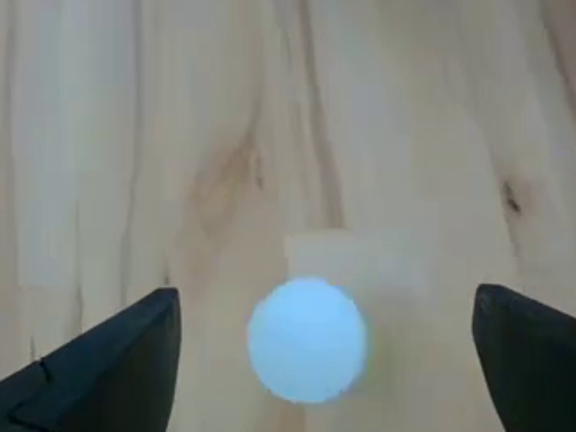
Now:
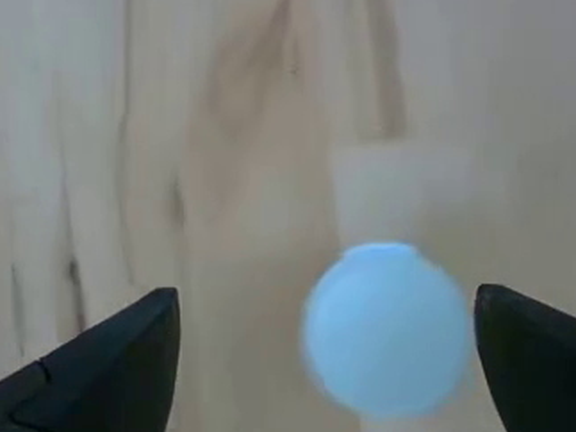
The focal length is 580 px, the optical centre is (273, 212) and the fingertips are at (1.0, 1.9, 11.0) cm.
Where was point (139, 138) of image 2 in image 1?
[139, 237]
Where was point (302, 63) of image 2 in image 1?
[264, 175]
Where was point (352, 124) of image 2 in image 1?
[302, 218]
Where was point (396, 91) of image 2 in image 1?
[336, 194]
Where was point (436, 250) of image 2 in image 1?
[371, 316]
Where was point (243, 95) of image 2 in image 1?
[219, 201]
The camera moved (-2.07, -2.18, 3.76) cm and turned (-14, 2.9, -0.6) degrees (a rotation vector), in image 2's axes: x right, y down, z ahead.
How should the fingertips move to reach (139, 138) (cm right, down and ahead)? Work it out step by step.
In image 1: (139, 237)
Lens distortion: small
With the camera's turn undone = (139, 237) rotated by (14, -2.9, 0.6) degrees = (105, 91)
Parallax in y = 91 − 138 = -47 px
Pixels from centre = 91 − 212 = -121 px
Depth = (focal length × move down − pixels from centre × move ahead) / parallax = (580 × (-2.18) − (-121) × 3.76) / (-47) = (-1264.4 − (-454.96)) / (-47) = -809.44 / (-47) = 17.2 cm
Right of the camera = (x − centre x) × depth / focal length = (139 − 273) × 17.2 / 580 = -4.0 cm
Down from the camera = (y − centre y) × depth / focal length = (138 − 212) × 17.2 / 580 = -2.2 cm
Offset = (right, down, depth) − fingertips = (-4.0, -2.2, 17.2) − (1.0, 1.9, 11.0) = (-5.0, -4.1, 6.2) cm
Would the fingertips close on that exact spot? no
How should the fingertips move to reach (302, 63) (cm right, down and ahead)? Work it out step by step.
In image 1: (264, 175)
Lens distortion: small
With the camera's turn undone = (264, 175) rotated by (14, -2.9, 0.6) degrees = (234, 27)
Parallax in x = 234 − 302 = -68 px
Pixels from centre = 234 − 273 = -39 px
Depth = (focal length × move right − pixels from centre × move ahead) / parallax = (580 × (-2.07) − (-39) × 3.76) / (-68) = (-1200.6 − (-146.64)) / (-68) = -1053.96 / (-68) = 15.5 cm
Right of the camera = (x − centre x) × depth / focal length = (302 − 273) × 15.5 / 580 = 0.8 cm
Down from the camera = (y − centre y) × depth / focal length = (63 − 212) × 15.5 / 580 = -4.0 cm
Offset = (right, down, depth) − fingertips = (0.8, -4.0, 15.5) − (1.0, 1.9, 11.0) = (-0.2, -5.9, 4.5) cm
Would the fingertips close on that exact spot? no
